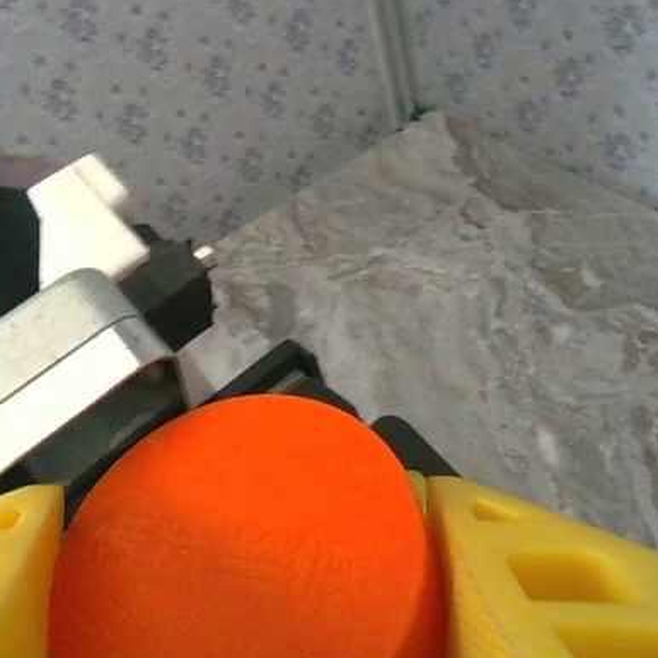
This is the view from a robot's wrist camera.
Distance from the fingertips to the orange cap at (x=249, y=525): 0.5 inches.
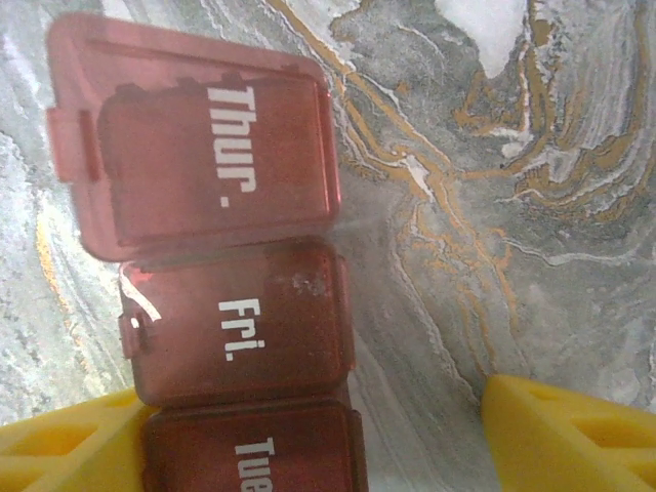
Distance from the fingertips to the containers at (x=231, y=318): 1.5 inches.
